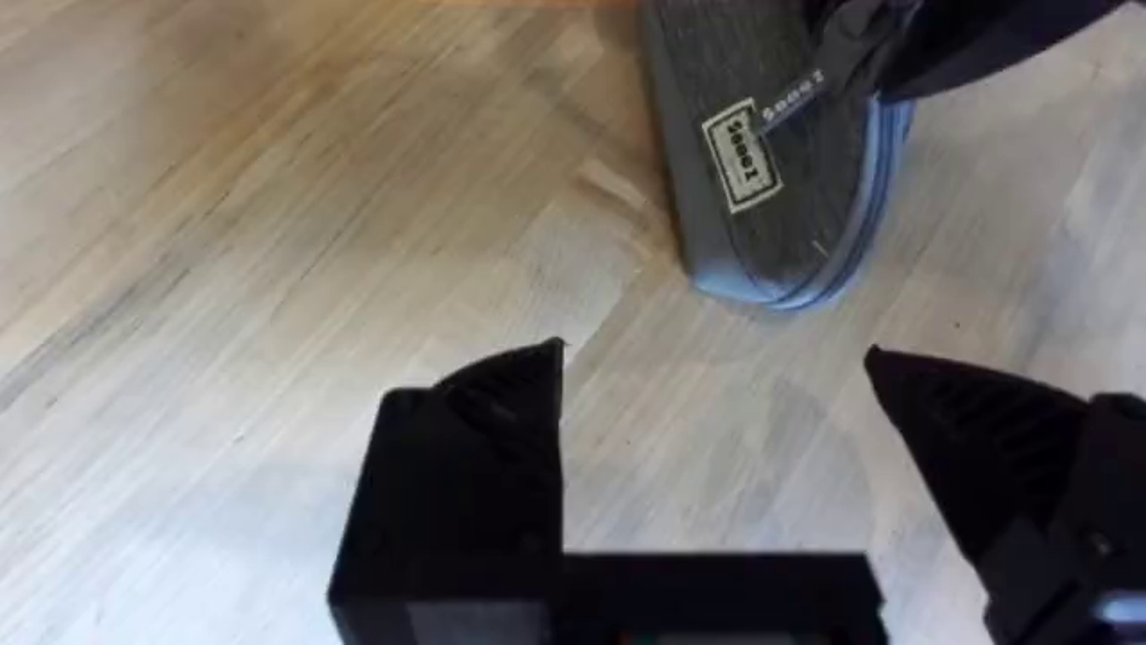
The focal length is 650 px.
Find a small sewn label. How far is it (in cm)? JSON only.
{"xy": [742, 158], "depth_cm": 23.4}
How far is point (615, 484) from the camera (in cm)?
23.4
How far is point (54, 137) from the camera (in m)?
0.23
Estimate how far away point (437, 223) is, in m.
0.25
